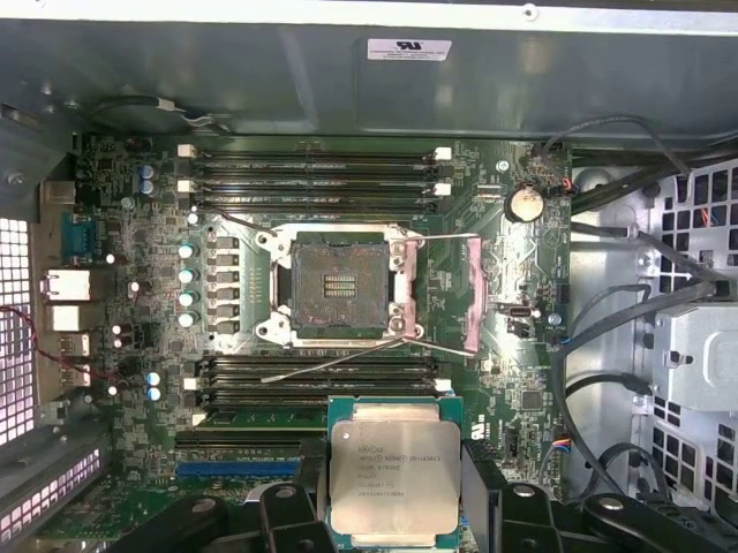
- How much more distant than the cpu at 392,466 is the socket at 339,286 in mm?
- 134 millimeters
- distance camera pixel 65,204
(Unit: mm)
- 264 millimeters
- How distant is the cpu at 392,466 from the socket at 339,286 in mm?
- 148 millimeters
- Is the camera closer to pixel 653,175 than to pixel 23,408? (Y/N)
- N
- How far does pixel 247,341 lie from the point of view of this shot in mm?
- 282 millimeters
- Can you tell if pixel 119,296 is more than 400 millimeters away from the camera? (Y/N)
- N
- Find the real distance, not the image one, between pixel 708,266 and pixel 349,62. (Unit: mm)
- 226 millimeters
- Which is closer to the camera if you compare pixel 708,266 and pixel 349,62?
- pixel 349,62
